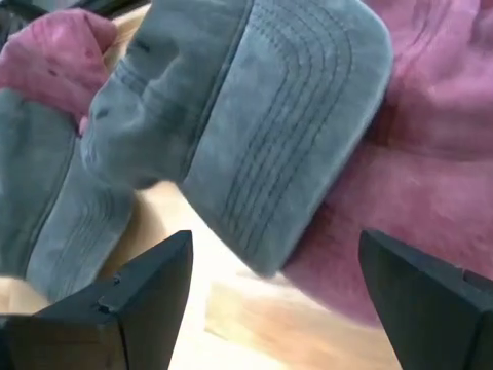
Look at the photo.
Q: Using a camera-centered coordinate system with x forward, y right, z up, where is the grey hat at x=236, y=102, in mm?
A: (154, -7, 38)
